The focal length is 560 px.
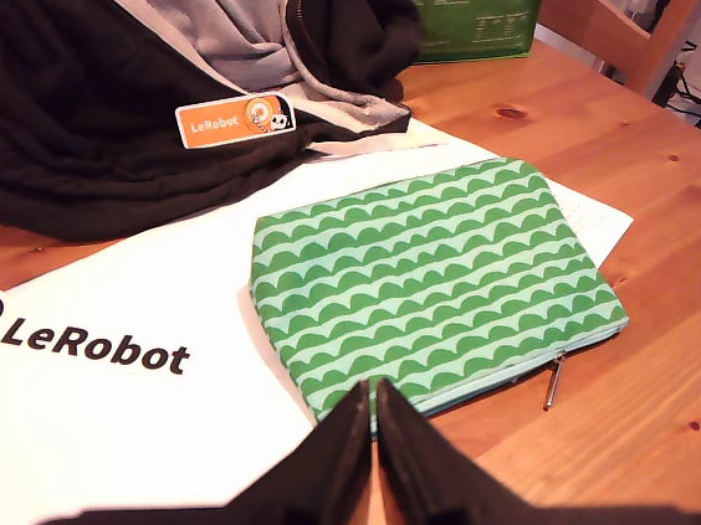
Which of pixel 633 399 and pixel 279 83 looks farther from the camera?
pixel 279 83

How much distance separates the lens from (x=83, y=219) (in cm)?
39.7

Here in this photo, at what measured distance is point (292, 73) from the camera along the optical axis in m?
0.535

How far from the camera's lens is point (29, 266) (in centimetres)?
37.9

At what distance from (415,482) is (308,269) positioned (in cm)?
25.4

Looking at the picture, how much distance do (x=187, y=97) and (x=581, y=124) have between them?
375 mm

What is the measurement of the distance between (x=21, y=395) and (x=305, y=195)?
9.44 inches

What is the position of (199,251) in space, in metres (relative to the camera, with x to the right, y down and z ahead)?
(-0.107, -0.008, 0.400)

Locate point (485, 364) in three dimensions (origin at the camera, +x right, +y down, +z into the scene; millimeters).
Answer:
(78, 59, 324)

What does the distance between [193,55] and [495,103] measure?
0.980 ft

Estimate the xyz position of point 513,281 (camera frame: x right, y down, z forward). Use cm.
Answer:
(10.4, 1.2, 35.8)

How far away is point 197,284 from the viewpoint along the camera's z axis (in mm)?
378

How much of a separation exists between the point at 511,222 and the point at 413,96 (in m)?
0.251

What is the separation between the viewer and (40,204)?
1.275ft

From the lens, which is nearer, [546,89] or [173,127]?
[173,127]

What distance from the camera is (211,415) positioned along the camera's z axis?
0.310 meters

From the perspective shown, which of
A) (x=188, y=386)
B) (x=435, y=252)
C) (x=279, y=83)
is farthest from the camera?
(x=279, y=83)

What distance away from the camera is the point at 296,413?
314 millimetres

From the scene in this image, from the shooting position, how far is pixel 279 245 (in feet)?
1.087

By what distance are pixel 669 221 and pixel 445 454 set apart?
447mm

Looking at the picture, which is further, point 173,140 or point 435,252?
point 173,140

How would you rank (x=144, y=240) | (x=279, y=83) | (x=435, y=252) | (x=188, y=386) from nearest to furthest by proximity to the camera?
(x=188, y=386), (x=435, y=252), (x=144, y=240), (x=279, y=83)

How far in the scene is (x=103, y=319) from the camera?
1.154 feet
